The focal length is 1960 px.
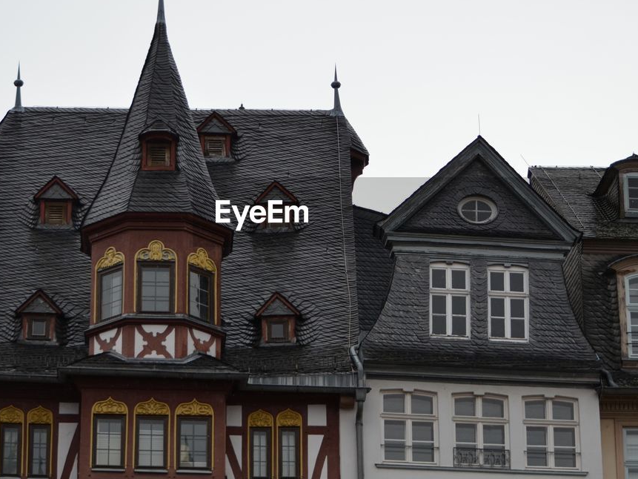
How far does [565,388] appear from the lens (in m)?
46.2

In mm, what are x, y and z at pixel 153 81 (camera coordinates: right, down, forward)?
(-4129, -3917, 48703)

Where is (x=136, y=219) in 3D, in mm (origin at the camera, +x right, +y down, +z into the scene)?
(-4226, -456, 45440)

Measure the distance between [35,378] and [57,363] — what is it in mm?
839

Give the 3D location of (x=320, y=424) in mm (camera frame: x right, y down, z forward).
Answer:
(34, 4259, 45191)

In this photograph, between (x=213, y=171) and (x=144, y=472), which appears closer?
(x=144, y=472)

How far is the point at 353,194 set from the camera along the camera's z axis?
213ft

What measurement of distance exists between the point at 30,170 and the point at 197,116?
15.8 ft

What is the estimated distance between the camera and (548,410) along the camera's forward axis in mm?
46144

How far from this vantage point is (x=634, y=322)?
47.8m

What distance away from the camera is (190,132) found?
48432 millimetres

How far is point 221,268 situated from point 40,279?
447 cm

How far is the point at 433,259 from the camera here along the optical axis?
47428mm

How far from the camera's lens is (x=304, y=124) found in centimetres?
5334

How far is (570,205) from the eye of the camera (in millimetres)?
50722

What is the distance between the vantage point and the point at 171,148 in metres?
47.0

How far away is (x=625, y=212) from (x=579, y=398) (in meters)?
6.02

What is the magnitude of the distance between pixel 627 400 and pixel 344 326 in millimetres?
6937

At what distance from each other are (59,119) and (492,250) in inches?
519
